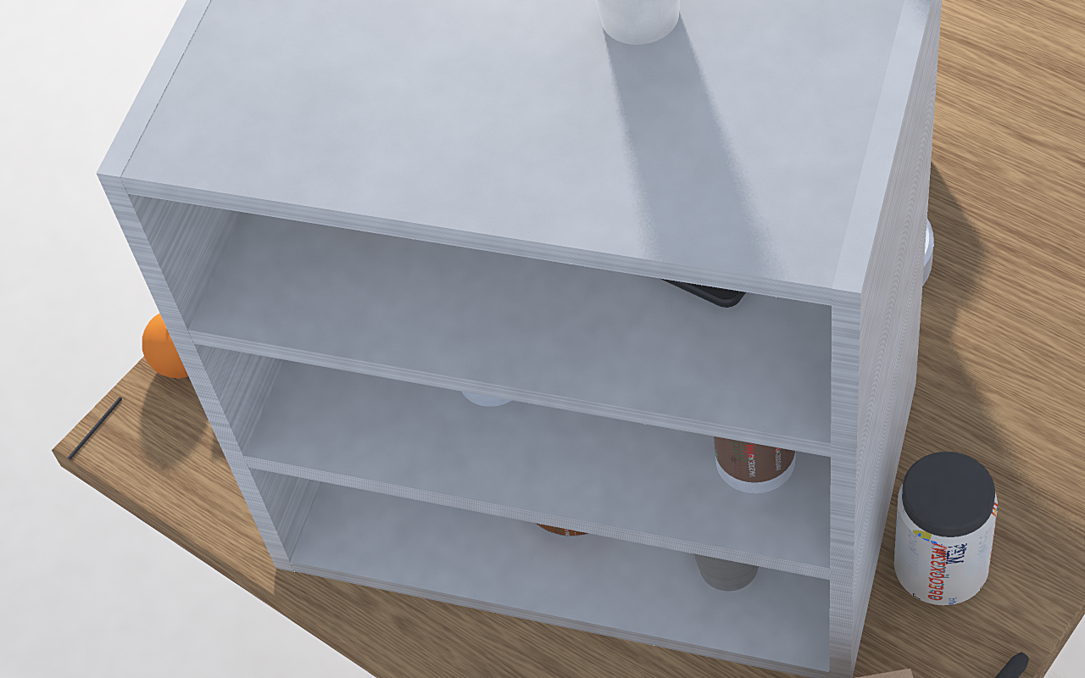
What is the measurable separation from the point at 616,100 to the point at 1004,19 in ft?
2.620

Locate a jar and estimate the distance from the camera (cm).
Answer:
(945, 528), 144.9 cm

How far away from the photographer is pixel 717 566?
1512 millimetres

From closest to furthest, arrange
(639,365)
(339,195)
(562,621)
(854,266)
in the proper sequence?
1. (854,266)
2. (339,195)
3. (639,365)
4. (562,621)

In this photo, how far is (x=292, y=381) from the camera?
151.8 cm

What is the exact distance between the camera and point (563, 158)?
1192 millimetres

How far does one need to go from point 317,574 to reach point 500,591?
15.6cm

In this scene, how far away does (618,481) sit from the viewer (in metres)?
1.434

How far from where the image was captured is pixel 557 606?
1563mm

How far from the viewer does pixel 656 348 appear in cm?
130.0

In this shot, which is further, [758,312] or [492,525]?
[492,525]

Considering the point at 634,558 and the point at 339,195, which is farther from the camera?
the point at 634,558

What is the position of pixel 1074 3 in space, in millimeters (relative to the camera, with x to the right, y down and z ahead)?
(504, -318, 1892)

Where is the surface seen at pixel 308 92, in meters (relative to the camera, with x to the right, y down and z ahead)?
(-0.146, -0.154, 1.246)

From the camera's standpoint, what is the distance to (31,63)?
3092 millimetres

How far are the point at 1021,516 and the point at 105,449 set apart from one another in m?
0.770

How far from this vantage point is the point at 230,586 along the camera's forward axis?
2.509m

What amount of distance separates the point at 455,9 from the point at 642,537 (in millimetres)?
398
